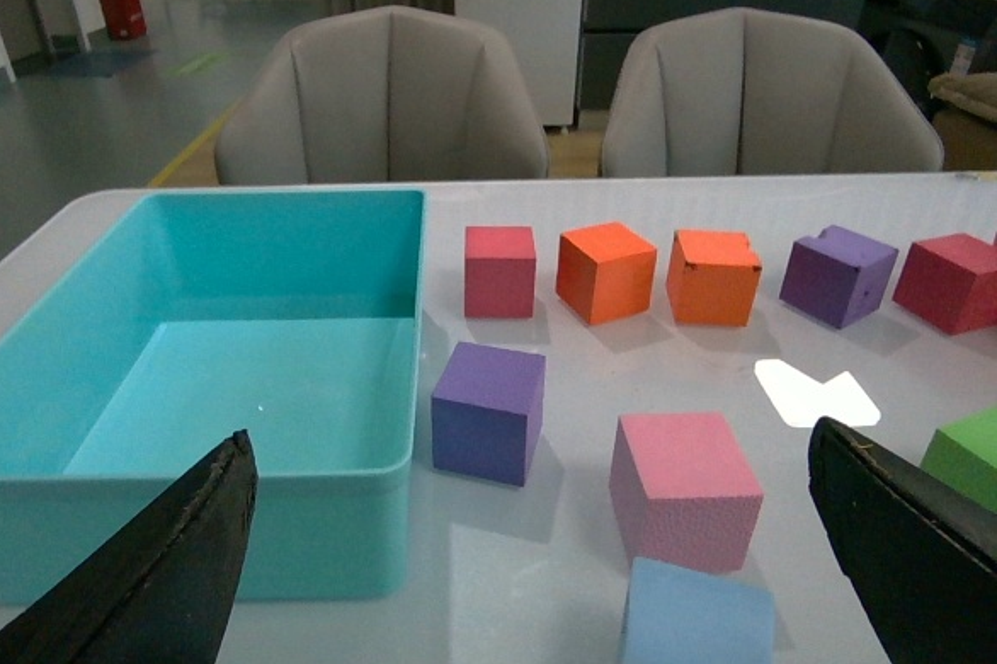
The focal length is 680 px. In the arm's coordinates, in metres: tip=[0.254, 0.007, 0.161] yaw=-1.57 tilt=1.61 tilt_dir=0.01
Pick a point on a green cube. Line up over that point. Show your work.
Green cube: at (960, 455)
Where the gripper would land: below the image
Gap right in the image ≈ 0.271 m
Gap up in the image ≈ 0.197 m
Image right, in the arm's axes = (cos(yaw), sin(yaw)) = (cos(-1.57), sin(-1.57)) = (0.001, -1.000)
Image up, in the arm's axes = (-sin(yaw), cos(yaw)) = (1.000, 0.001)
Move = gap right · image right + gap up · image up = 0.271 · (0.001, -1.000) + 0.197 · (1.000, 0.001) = (0.197, -0.271) m
Goal = tip + move = (0.254, 0.007) + (0.197, -0.271) = (0.451, -0.264) m
Length of the move = √(0.197² + (-0.271)²) = 0.335 m
Already lined up (within 0.02 m)? 0.335 ≥ 0.02, so no
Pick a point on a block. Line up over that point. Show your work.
Block: at (684, 486)
Where the gripper would land: below the image
Gap right in the image ≈ 0.113 m
Gap up in the image ≈ 0.171 m
Image right, in the arm's axes = (cos(yaw), sin(yaw)) = (cos(-1.57), sin(-1.57)) = (0.001, -1.000)
Image up, in the arm's axes = (-sin(yaw), cos(yaw)) = (1.000, 0.001)
Move = gap right · image right + gap up · image up = 0.113 · (0.001, -1.000) + 0.171 · (1.000, 0.001) = (0.171, -0.113) m
Goal = tip + move = (0.254, 0.007) + (0.171, -0.113) = (0.425, -0.106) m
Length of the move = √(0.171² + (-0.113)²) = 0.205 m
Already lined up (within 0.02 m)? 0.205 ≥ 0.02, so no
